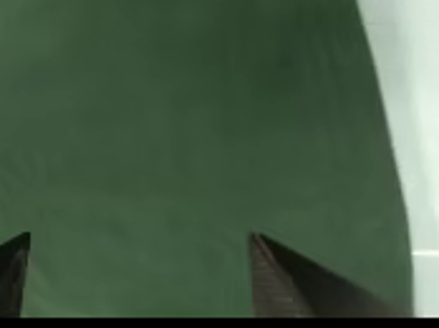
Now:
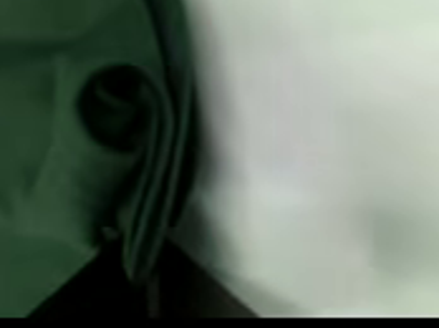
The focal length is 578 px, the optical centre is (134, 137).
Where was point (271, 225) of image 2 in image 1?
out of view
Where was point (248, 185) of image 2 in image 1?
out of view
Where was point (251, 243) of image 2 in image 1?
out of view
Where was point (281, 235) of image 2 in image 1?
out of view
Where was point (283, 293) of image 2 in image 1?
out of view
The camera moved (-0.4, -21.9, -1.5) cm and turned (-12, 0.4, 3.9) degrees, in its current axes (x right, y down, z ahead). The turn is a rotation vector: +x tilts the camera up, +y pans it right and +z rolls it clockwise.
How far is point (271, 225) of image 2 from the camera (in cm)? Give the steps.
Same point in image 1: out of view, so can't triangulate
Depth by eye ≈ 17.0 cm
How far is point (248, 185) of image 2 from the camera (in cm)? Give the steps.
Same point in image 1: out of view, so can't triangulate
Depth by eye ≈ 16.8 cm
